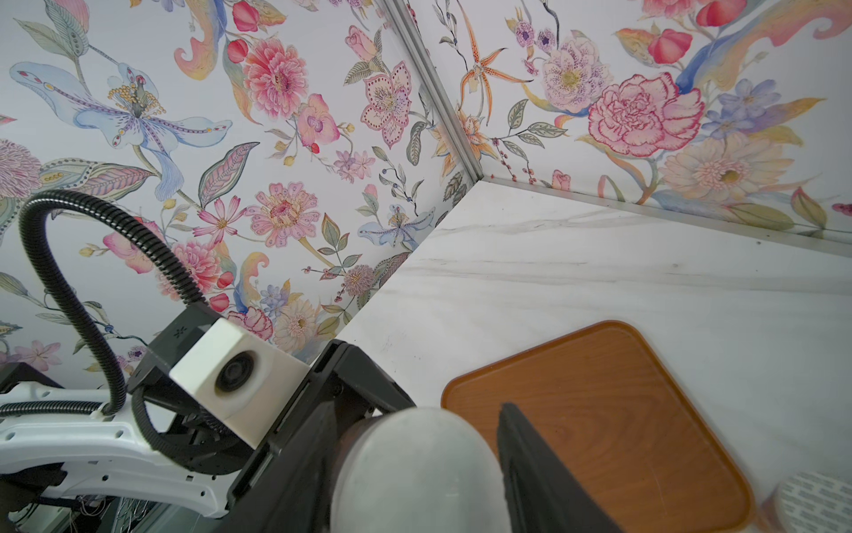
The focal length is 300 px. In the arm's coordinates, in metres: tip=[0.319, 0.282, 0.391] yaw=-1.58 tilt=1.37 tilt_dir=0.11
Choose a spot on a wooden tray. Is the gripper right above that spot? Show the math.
Wooden tray: pixel (621, 414)
Spot straight below the gripper: (418, 425)
Offset right in the picture ≈ 0.079 m
Offset up in the picture ≈ 0.127 m
Picture right, in the arm's axes = (cos(yaw), sin(yaw)) = (cos(-1.58), sin(-1.58)) = (-0.009, -1.000)
Picture up, in the arm's axes = (-sin(yaw), cos(yaw)) = (1.000, -0.009)
Move = offset right × picture right + offset up × picture up = 0.079 × (-0.009, -1.000) + 0.127 × (1.000, -0.009) = (0.126, -0.080) m
Target = tip + move = (0.319, 0.282) + (0.126, -0.080) = (0.445, 0.202) m
Length of the move = √(0.126² + (-0.080)²) = 0.149 m
Lined up (within 0.02 m)? 0.149 ≥ 0.02, so no
